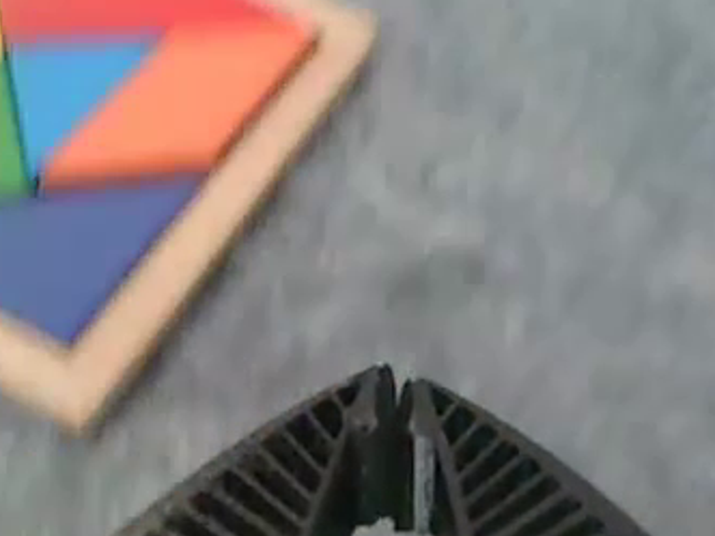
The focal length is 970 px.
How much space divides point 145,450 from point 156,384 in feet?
0.042

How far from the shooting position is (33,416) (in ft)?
0.608

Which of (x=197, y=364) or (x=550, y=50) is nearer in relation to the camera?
(x=197, y=364)

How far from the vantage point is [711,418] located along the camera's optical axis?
0.212 metres

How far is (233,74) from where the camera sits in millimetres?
218

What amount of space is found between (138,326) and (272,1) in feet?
0.284

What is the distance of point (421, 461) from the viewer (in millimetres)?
115

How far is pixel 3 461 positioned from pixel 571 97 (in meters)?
0.154

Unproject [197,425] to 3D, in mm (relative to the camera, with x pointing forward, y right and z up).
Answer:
(190, -30, -29)

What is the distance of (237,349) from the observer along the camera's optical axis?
19.8cm

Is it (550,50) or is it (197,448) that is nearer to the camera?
(197,448)

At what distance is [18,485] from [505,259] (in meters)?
0.107

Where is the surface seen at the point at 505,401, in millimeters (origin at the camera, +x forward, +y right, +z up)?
(205, 31, -28)

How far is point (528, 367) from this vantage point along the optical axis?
0.209 metres

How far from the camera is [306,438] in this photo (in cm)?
11.6

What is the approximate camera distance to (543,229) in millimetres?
225

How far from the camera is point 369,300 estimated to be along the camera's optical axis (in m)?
0.208

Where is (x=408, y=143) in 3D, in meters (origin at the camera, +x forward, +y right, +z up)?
(0.228, 0.012, 0.029)

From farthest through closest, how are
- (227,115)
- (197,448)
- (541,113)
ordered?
1. (541,113)
2. (227,115)
3. (197,448)

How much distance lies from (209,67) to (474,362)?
0.285ft

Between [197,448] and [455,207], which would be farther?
[455,207]

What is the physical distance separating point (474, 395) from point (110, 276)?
76mm

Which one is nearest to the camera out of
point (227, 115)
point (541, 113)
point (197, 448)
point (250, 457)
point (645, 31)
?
point (250, 457)
